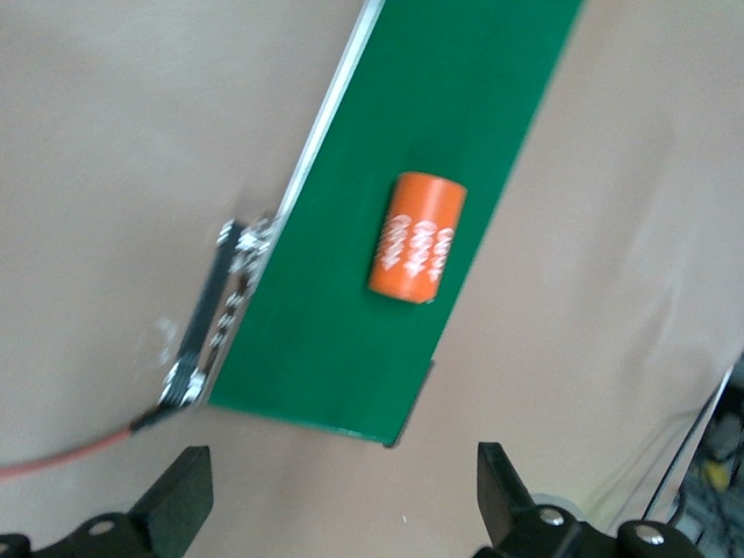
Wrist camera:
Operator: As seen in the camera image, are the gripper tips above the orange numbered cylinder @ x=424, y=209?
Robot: No.
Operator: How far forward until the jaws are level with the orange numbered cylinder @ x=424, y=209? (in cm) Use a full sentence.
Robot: Ignoring sideways offset, the orange numbered cylinder @ x=424, y=209 is ahead of the fingertips along the gripper's pointing direction by 14.5 cm.
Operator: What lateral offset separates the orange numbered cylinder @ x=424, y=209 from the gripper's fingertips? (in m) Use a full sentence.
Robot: To be in line with the orange numbered cylinder @ x=424, y=209, the fingertips should slide 0.043 m to the right.
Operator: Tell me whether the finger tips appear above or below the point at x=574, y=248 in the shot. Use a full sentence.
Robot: The finger tips appear below the point at x=574, y=248 in the shot.
